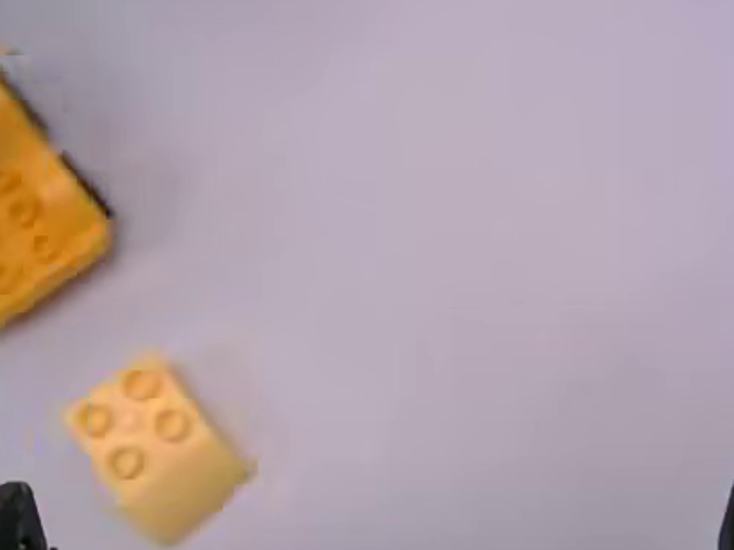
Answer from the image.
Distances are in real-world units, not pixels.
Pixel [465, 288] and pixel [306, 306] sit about 55mm from each other.
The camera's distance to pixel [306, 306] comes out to 239mm.
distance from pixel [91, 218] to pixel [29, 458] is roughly 79mm
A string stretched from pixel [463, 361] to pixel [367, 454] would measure 43mm.
